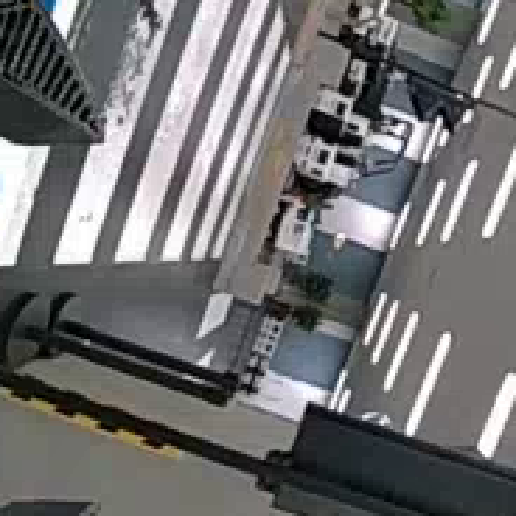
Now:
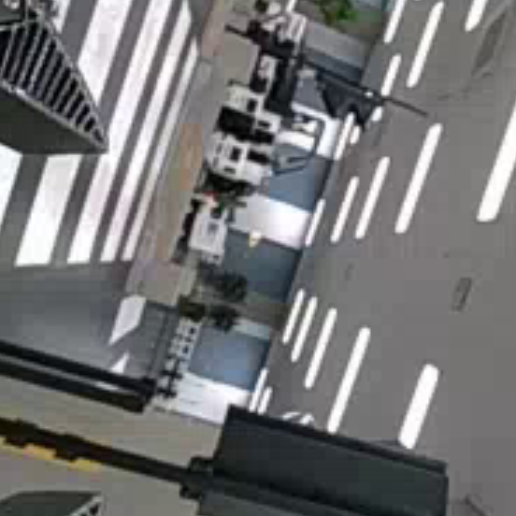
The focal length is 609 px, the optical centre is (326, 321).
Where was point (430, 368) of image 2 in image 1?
[512, 377]
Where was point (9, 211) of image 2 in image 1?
[111, 210]
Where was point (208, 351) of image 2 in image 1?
[290, 350]
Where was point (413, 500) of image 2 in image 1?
[488, 508]
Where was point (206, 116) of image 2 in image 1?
[296, 119]
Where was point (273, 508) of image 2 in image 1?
[346, 505]
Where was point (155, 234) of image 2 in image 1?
[244, 234]
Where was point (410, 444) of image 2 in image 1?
[488, 452]
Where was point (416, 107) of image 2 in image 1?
[508, 110]
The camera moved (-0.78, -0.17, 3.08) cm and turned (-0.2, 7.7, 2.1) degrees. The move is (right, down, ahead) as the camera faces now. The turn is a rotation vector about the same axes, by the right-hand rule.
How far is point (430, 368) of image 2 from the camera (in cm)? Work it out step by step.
Same point in image 1: (512, 377)
Lens distortion: small
Without the rotation = (512, 377) rotated by (0.2, -7.7, -2.1) degrees = (427, 368)
Shift in x = 427 - 430 = -3 px, too small to triangulate
Estimated depth ≈ 448.6 cm
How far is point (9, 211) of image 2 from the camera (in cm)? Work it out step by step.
Same point in image 1: (111, 210)
Lens distortion: small
Without the rotation = (111, 210) rotated by (0.2, -7.7, -2.1) degrees = (9, 211)
Shift in x = 9 - 9 = 0 px, too small to triangulate
Estimated depth ≈ 273.3 cm
